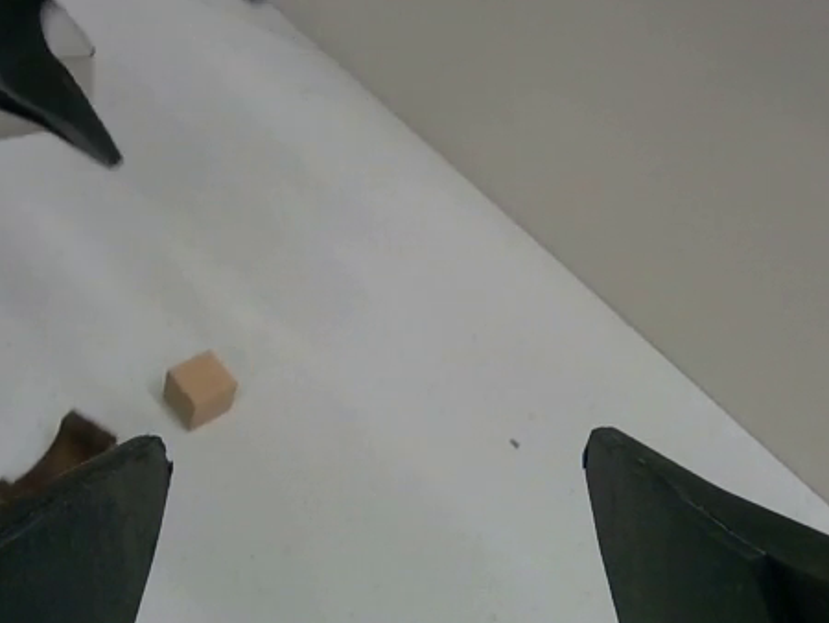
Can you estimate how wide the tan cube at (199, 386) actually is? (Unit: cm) 4.1 cm
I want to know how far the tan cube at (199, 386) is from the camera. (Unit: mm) 422 mm
